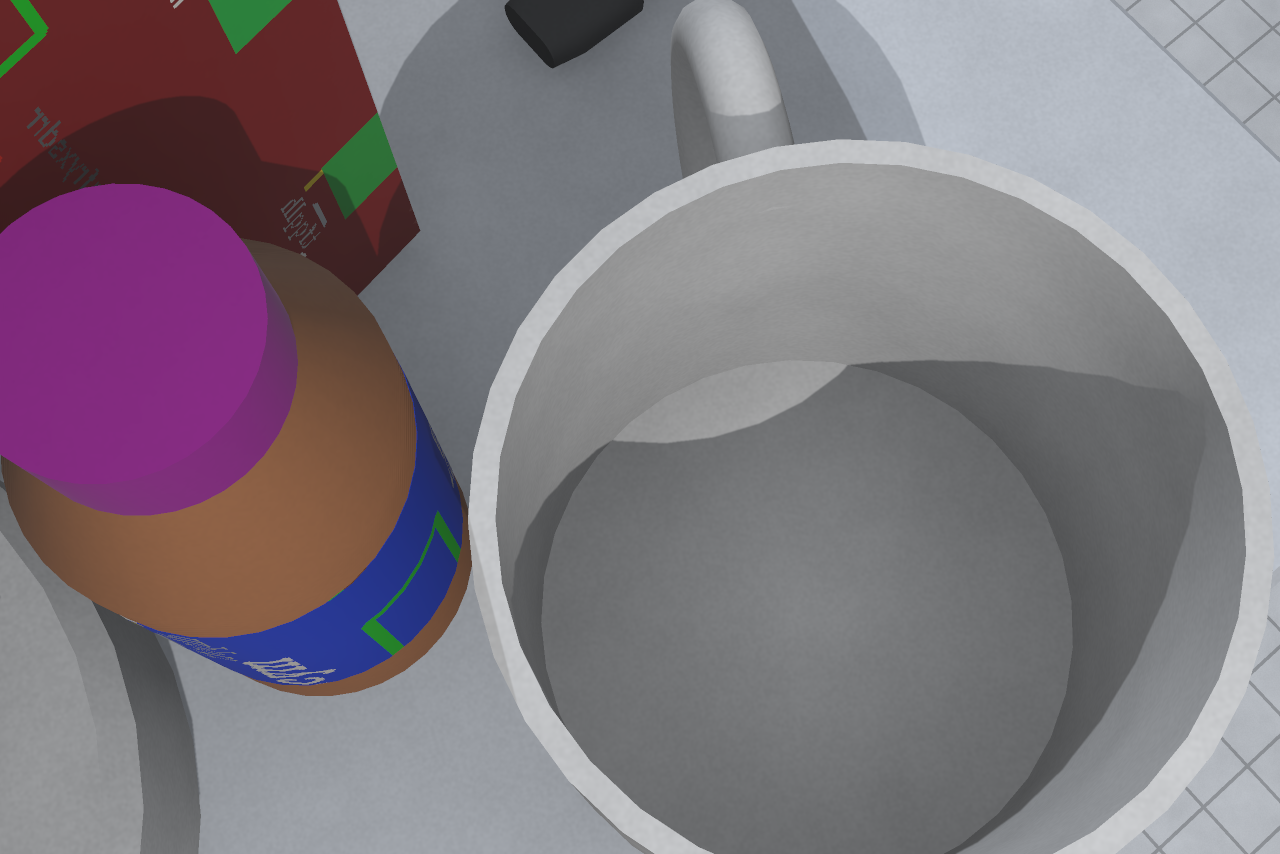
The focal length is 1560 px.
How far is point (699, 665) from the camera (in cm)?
23.6
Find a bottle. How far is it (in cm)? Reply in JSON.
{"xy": [221, 444], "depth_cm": 14.6}
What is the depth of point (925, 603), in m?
0.239
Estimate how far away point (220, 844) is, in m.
0.234
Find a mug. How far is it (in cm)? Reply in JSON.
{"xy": [865, 502], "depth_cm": 24.3}
